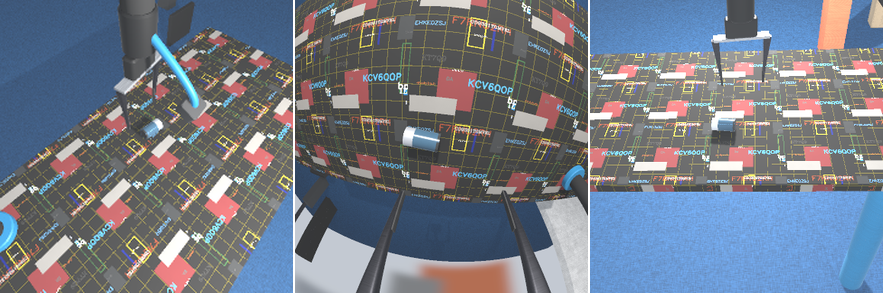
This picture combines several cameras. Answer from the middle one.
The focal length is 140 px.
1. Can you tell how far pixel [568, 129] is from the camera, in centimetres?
21.5
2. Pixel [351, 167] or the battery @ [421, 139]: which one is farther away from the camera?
pixel [351, 167]
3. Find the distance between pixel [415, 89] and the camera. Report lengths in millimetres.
211
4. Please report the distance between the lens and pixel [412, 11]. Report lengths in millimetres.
140
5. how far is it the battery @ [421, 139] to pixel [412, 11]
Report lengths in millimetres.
220
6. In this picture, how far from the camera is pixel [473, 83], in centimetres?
19.9
